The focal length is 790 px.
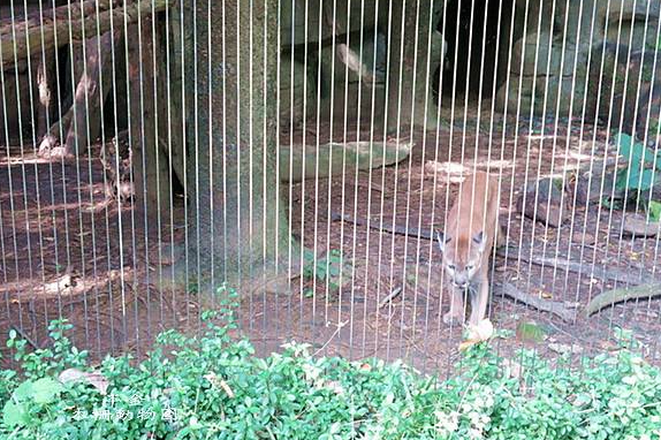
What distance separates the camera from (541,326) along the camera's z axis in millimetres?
4370

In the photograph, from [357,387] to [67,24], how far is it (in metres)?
2.28

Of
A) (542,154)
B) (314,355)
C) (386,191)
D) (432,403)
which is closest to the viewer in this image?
(432,403)

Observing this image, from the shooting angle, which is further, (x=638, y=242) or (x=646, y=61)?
(x=646, y=61)

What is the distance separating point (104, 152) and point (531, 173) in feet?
13.1

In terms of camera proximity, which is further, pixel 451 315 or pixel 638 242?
pixel 638 242

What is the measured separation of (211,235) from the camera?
15.1ft

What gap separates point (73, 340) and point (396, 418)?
6.20 ft

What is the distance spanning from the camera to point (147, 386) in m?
3.22

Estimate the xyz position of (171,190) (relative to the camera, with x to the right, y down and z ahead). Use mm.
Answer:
(-1089, -201, 5409)

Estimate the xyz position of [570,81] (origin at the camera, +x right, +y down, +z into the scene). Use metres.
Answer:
(3.31, -1.91, 10.93)

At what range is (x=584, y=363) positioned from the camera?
386cm

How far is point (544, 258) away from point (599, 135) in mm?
4839

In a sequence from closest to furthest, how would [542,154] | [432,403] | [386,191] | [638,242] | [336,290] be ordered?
[432,403] < [336,290] < [638,242] < [386,191] < [542,154]

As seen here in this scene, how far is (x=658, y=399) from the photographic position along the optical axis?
324 centimetres

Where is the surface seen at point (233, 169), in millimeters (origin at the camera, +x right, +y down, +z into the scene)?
(-561, -289, 4563)

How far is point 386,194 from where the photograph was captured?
6.94m

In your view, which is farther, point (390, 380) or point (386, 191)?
point (386, 191)

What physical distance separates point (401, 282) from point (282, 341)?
3.45ft

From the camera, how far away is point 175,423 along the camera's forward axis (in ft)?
10.1

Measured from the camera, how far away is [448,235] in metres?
4.56

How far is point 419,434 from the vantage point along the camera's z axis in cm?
302
